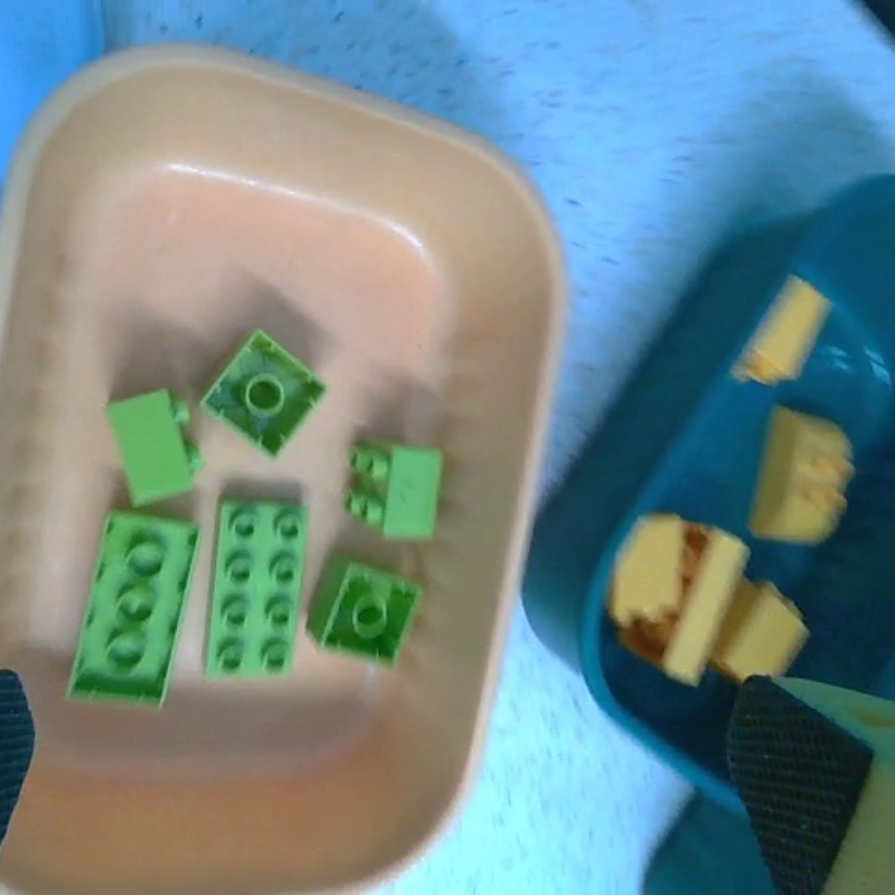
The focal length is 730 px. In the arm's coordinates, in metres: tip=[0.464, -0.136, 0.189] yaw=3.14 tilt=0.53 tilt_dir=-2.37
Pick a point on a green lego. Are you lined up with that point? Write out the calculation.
Green lego: pixel (148, 554)
Spot straight below the gripper: (190, 492)
Offset right in the image ~ -0.015 m
Offset up in the image ~ -0.019 m
Image right, in the arm's axes = (cos(yaw), sin(yaw)) = (cos(3.14), sin(3.14)) = (-1.000, 0.002)
Image up, in the arm's axes = (-sin(yaw), cos(yaw)) = (-0.002, -1.000)
Move = offset right * image right + offset up * image up = -0.015 * (-1.000, 0.002) + (-0.019) * (-0.002, -1.000) = (0.015, 0.019) m
New position = tip + move = (0.464, -0.136) + (0.015, 0.019) = (0.479, -0.117) m
Length of the move = sqrt(0.015**2 + 0.019**2) = 0.024 m
Lined up (within 0.02 m)? 0.024 >= 0.02, so no
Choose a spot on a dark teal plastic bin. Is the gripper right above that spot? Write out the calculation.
Dark teal plastic bin: pixel (677, 446)
Spot straight below the gripper: (190, 492)
Offset right in the image ~ 0.159 m
Offset up in the image ~ 0.016 m
Image right, in the arm's axes = (cos(yaw), sin(yaw)) = (cos(3.14), sin(3.14)) = (-1.000, 0.002)
Image up, in the arm's axes = (-sin(yaw), cos(yaw)) = (-0.002, -1.000)
Move = offset right * image right + offset up * image up = 0.159 * (-1.000, 0.002) + 0.016 * (-0.002, -1.000) = (-0.159, -0.016) m
New position = tip + move = (0.464, -0.136) + (-0.159, -0.016) = (0.305, -0.152) m
Length of the move = sqrt((-0.159)**2 + (-0.016)**2) = 0.160 m
Lined up (within 0.02 m)? 0.160 >= 0.02, so no
